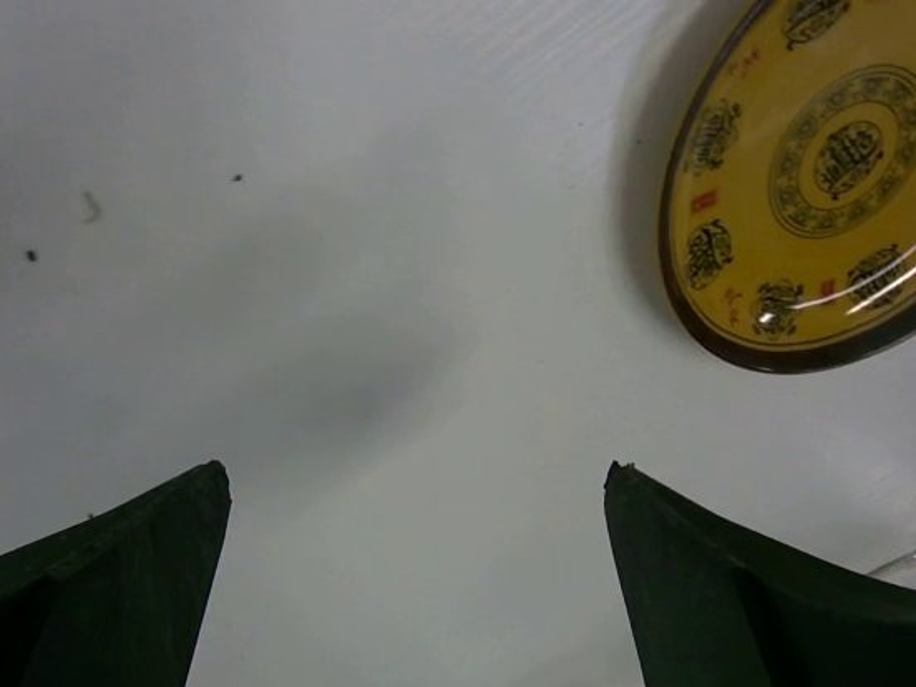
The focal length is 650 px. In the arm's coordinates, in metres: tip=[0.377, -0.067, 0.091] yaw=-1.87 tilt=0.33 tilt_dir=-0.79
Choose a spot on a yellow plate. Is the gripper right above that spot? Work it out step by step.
Yellow plate: at (815, 223)
Going straight down, the gripper lands at: (382, 319)
Gap right in the picture ≈ 0.152 m
Gap up in the picture ≈ 0.026 m
Picture right, in the arm's axes = (cos(yaw), sin(yaw)) = (cos(-1.87), sin(-1.87)) = (-0.295, -0.956)
Picture up, in the arm's axes = (-sin(yaw), cos(yaw)) = (0.956, -0.295)
Move = gap right × picture right + gap up × picture up = 0.152 × (-0.295, -0.956) + 0.026 × (0.956, -0.295) = (-0.020, -0.153) m
Target = tip + move = (0.377, -0.067) + (-0.020, -0.153) = (0.357, -0.220) m
Length of the move = √((-0.020)² + (-0.153)²) = 0.154 m
Lined up (within 0.02 m)? 0.154 ≥ 0.02, so no
